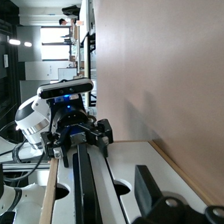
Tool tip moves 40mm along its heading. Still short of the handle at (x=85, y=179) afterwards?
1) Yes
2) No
1
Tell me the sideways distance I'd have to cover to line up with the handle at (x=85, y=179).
12mm right
